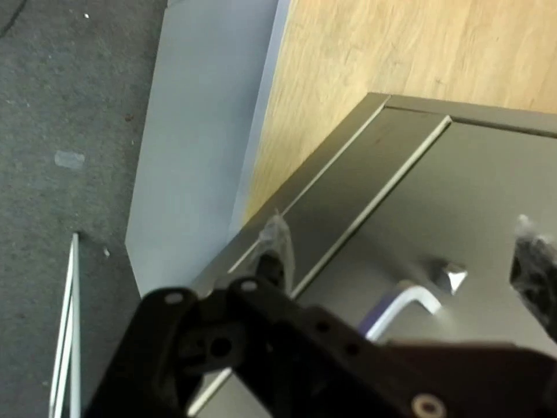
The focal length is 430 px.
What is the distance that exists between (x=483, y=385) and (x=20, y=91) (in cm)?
129.1

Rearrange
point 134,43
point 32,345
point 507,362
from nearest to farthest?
point 507,362 < point 134,43 < point 32,345

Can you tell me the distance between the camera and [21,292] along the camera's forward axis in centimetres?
130.2

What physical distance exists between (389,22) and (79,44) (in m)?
0.965

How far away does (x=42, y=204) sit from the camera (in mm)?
1232

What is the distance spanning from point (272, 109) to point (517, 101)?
0.377 meters

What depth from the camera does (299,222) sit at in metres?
0.394

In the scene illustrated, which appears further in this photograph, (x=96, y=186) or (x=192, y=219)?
(x=96, y=186)

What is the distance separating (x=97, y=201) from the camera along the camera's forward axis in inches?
50.64

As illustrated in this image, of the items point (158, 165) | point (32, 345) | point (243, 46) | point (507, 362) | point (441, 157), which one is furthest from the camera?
point (32, 345)

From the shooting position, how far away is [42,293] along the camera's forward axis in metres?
1.329

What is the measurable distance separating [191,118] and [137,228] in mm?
508

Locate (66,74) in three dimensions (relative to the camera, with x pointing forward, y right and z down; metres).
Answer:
(1.153, -0.546, -0.350)

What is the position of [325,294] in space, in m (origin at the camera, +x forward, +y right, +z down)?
(0.311, 0.035, 0.063)

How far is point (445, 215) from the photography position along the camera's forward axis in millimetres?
285

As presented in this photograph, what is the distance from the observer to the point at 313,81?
0.422 meters

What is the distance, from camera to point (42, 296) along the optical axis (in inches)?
52.47

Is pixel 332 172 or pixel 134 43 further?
pixel 134 43

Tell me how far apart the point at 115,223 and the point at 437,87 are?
1.089 meters

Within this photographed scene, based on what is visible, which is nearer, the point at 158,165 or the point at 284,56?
the point at 284,56

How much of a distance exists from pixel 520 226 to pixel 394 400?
0.211 m

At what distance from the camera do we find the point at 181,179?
0.752m

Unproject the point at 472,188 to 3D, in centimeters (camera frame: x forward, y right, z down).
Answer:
(28.5, 13.4, -1.4)
